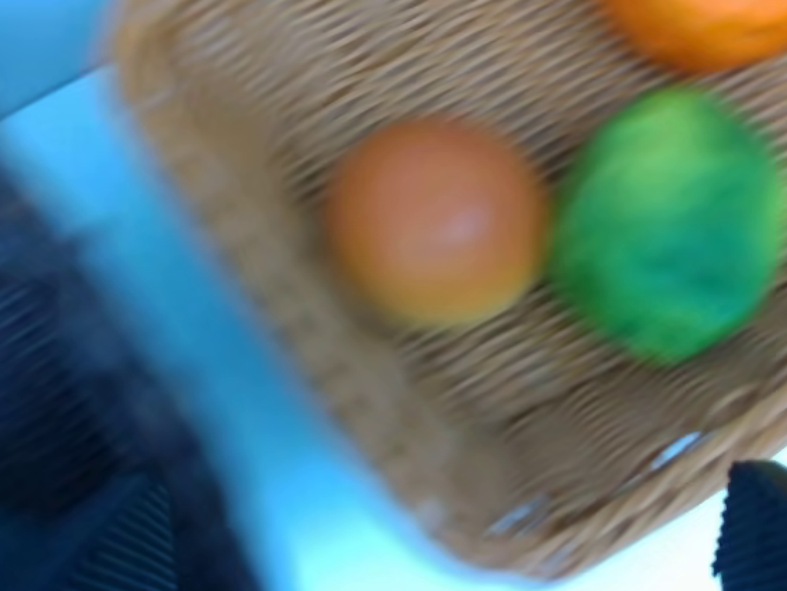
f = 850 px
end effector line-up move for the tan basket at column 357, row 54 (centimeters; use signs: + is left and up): [2.5, 3.4]
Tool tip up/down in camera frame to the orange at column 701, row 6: up
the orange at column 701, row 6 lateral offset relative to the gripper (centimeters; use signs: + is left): -8.6
